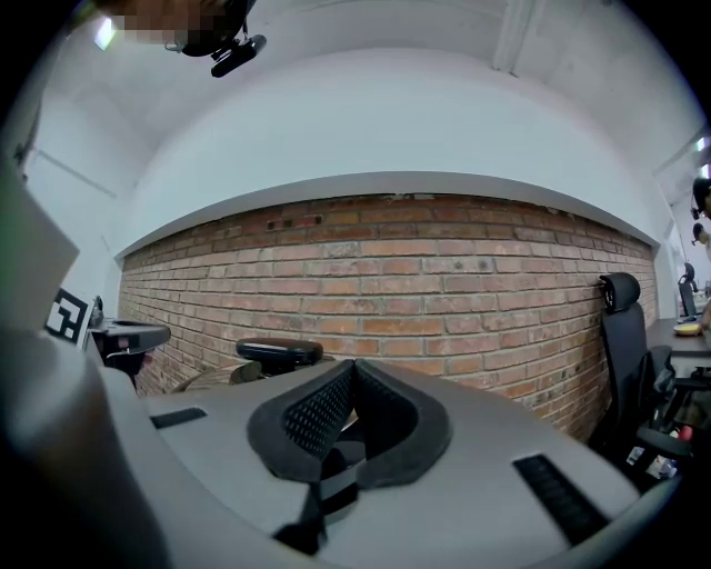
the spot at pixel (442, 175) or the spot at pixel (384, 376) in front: spot at pixel (384, 376)
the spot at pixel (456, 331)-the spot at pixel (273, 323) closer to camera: spot at pixel (456, 331)
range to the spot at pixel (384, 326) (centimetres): 45.1
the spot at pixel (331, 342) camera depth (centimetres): 46.3
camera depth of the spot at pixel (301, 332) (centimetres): 48.2
